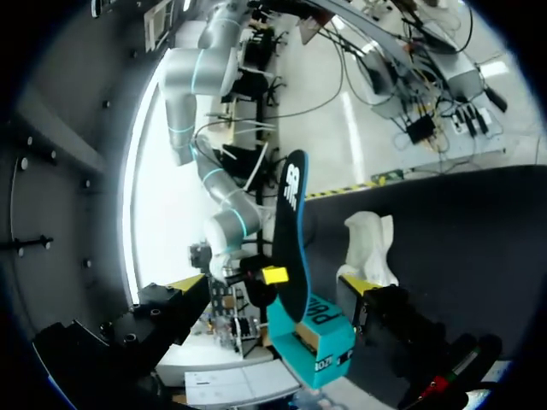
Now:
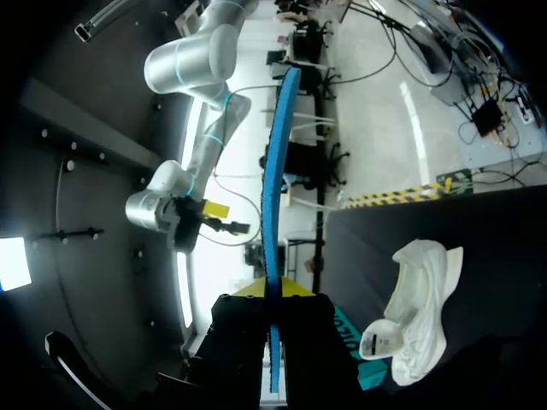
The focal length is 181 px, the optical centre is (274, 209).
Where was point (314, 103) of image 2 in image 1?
[256, 109]
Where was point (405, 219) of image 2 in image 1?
[347, 204]
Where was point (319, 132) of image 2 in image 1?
[258, 137]
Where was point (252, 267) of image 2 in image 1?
[199, 269]
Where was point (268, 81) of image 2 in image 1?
hidden
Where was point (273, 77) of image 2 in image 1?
hidden
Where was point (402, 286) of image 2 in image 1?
[353, 243]
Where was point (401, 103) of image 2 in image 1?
[342, 114]
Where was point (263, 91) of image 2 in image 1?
[209, 95]
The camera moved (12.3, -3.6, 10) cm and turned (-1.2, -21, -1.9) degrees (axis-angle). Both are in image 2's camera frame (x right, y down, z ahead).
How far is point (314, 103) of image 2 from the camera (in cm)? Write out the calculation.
Match in image 1: (256, 109)
Lens distortion: too large to triangulate
Depth by eye ≈ 315.3 cm
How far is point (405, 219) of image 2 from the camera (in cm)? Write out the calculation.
Match in image 1: (347, 204)
Lens distortion: too large to triangulate
Depth by eye ≈ 31.5 cm
